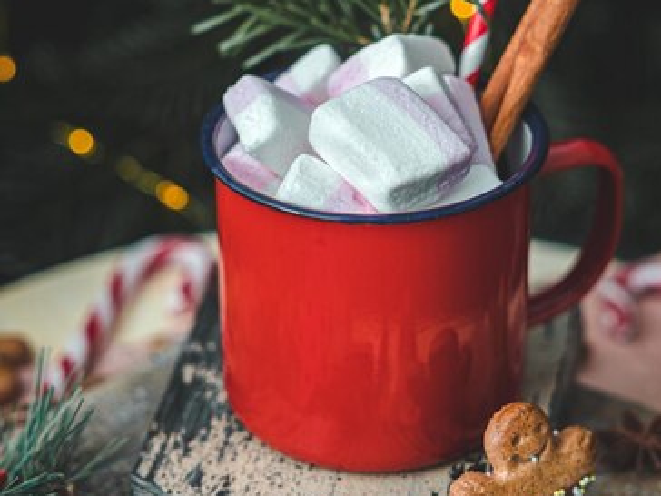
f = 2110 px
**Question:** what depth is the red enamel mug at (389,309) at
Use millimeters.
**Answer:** Approximately 500 millimeters

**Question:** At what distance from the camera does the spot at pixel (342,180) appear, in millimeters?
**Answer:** Approximately 497 millimeters

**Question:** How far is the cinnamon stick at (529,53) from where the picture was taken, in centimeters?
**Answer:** Approximately 52.3 centimeters

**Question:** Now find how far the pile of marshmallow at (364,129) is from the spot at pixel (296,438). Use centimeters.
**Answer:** Approximately 8.5 centimeters

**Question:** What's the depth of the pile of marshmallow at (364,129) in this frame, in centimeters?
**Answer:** Approximately 49.1 centimeters

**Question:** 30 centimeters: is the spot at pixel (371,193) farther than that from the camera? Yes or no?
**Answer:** Yes

